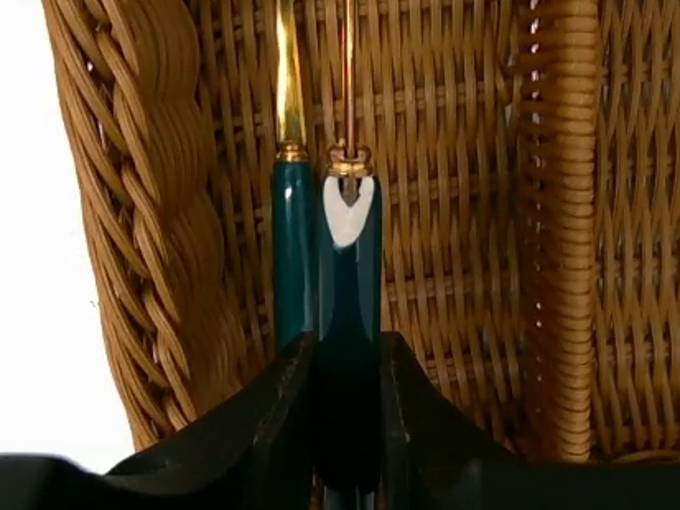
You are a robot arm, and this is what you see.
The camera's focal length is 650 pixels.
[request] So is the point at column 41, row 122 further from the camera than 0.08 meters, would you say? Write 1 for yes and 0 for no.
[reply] 1
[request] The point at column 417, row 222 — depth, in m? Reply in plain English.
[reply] Seen from the camera, the point at column 417, row 222 lies at a depth of 0.190 meters.
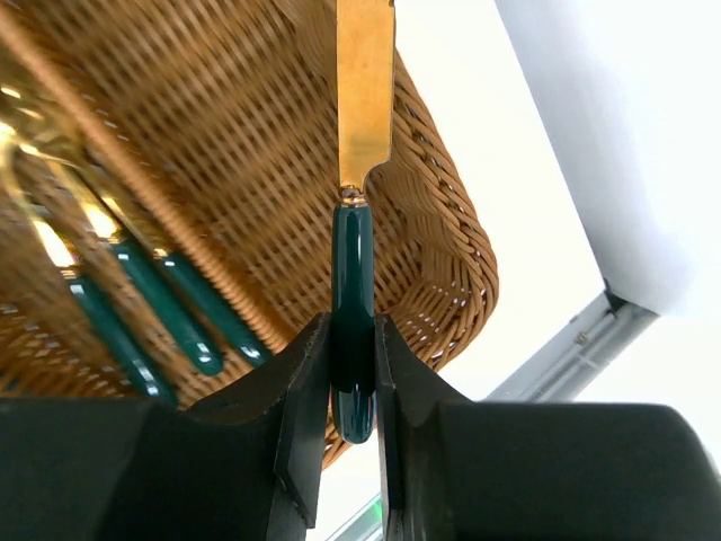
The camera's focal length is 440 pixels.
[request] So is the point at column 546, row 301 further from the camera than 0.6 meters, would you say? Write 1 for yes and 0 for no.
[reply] 0
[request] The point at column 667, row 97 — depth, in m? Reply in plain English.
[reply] Seen from the camera, the point at column 667, row 97 lies at a depth of 0.237 meters.
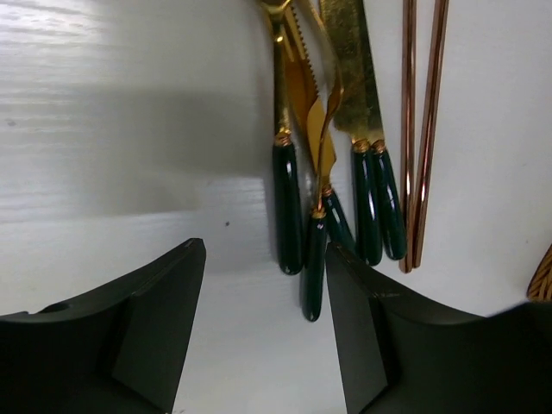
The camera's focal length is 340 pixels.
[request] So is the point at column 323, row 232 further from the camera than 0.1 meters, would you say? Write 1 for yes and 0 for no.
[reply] 1
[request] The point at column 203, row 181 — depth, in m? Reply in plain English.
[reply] Seen from the camera, the point at column 203, row 181 lies at a depth of 0.159 meters.
